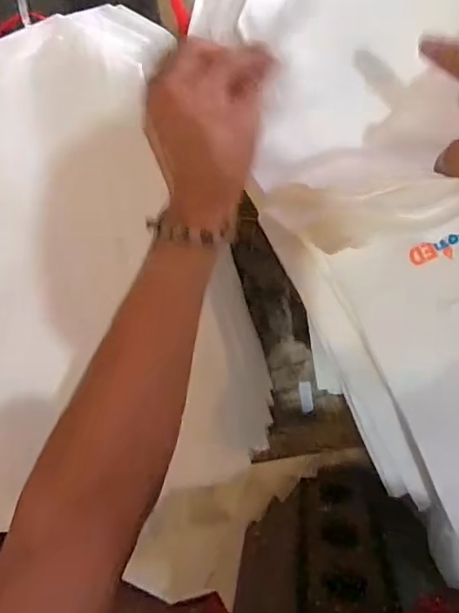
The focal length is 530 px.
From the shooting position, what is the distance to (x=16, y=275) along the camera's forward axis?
565 mm

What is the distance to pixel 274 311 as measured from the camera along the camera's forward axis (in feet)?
1.958

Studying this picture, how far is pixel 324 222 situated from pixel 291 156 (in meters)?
0.142

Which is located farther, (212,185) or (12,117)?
(12,117)

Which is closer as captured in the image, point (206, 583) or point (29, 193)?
point (29, 193)

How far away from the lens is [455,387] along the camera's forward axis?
1.330 feet

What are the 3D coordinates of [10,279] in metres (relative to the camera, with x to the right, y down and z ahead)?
(-0.231, -0.034, 0.565)

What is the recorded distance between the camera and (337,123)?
43.6cm

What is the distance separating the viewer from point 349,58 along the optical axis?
0.416m

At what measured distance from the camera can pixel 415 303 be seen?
16.49 inches

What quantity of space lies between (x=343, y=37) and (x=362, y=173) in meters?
0.116

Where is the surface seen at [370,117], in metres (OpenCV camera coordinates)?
(0.123, -0.167, 0.437)

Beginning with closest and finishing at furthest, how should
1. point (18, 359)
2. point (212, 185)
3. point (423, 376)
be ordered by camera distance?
point (212, 185) < point (423, 376) < point (18, 359)

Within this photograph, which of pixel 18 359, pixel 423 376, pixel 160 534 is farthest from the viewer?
pixel 160 534

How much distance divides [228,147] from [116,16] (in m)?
0.262

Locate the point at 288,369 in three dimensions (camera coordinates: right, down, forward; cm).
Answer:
(6.7, 6.4, 60.2)

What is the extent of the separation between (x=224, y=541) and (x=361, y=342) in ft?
2.405

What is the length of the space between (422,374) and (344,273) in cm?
9.8

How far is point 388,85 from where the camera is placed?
17.04 inches

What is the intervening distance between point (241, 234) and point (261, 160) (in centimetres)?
14.2

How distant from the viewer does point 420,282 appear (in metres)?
0.416

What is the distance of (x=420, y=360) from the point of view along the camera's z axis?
41.7 centimetres

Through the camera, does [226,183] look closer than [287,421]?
Yes
